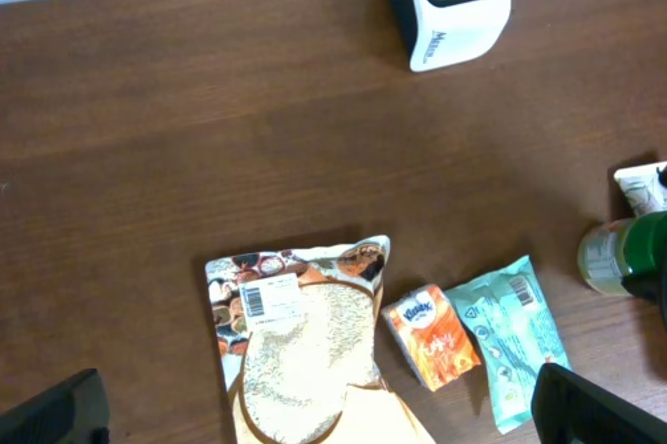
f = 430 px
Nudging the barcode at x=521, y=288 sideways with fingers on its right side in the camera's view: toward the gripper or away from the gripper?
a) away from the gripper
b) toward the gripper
b)
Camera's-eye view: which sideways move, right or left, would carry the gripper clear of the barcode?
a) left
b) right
a)
